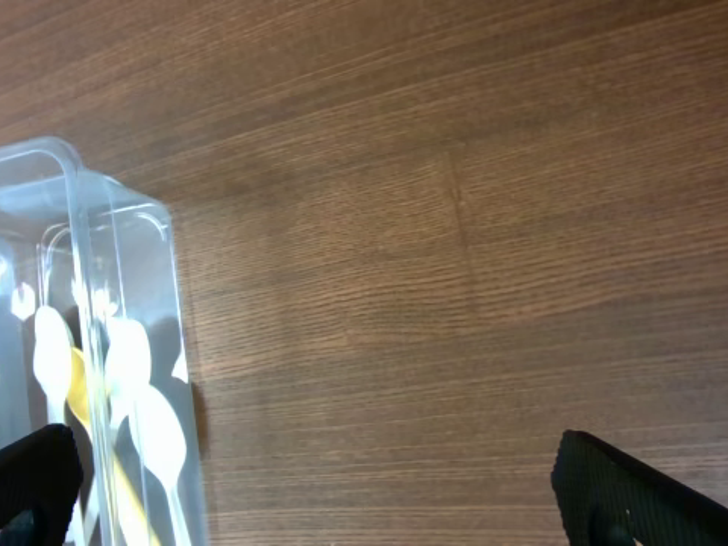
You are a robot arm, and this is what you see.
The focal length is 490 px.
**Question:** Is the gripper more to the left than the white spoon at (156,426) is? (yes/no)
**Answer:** no

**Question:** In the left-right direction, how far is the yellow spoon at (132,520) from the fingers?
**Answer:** left: 118 mm

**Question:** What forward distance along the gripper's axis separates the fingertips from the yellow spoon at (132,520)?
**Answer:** 146 mm

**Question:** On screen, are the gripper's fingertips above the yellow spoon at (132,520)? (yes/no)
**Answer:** yes

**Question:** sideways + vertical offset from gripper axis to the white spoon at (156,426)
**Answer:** left: 100 mm / down: 143 mm

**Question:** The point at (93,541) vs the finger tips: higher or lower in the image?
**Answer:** lower

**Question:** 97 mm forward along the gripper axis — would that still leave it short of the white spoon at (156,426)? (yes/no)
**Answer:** yes

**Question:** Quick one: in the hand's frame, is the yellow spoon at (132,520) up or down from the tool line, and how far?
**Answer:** down: 205 mm

